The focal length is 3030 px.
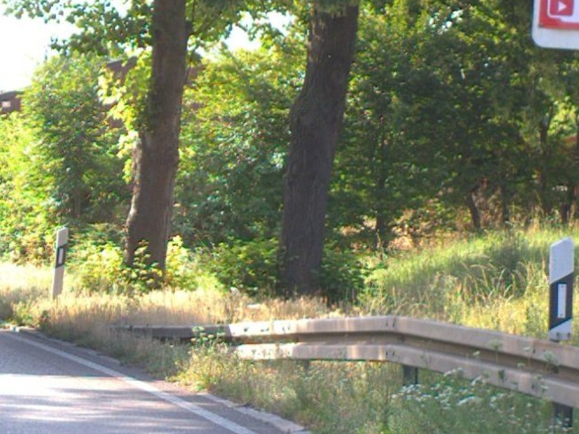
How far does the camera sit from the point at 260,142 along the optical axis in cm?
4918

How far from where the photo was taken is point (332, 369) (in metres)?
23.0

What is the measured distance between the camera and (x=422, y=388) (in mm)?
20825

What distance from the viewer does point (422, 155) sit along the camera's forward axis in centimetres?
4934

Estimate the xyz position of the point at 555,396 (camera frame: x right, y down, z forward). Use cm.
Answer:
(142, 96, 1634)

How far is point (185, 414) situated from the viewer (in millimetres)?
21833

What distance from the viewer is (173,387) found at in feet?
81.6

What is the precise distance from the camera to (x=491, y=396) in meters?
17.3

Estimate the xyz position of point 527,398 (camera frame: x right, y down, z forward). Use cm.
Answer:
(141, 107, 1810)

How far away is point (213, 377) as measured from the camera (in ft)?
82.7

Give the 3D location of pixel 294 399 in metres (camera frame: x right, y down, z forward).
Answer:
(0.04, 1.31, 21.94)

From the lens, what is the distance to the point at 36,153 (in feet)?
184
